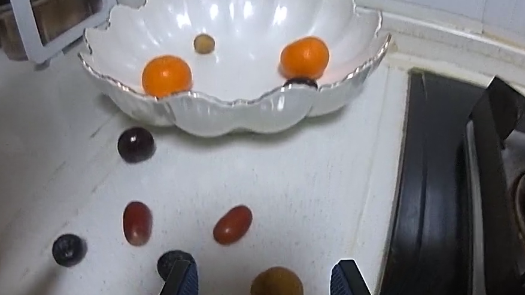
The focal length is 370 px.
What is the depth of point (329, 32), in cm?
38.4
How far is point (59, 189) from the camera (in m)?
0.258
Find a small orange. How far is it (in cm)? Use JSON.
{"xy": [167, 75], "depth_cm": 30.3}
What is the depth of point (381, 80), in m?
0.368
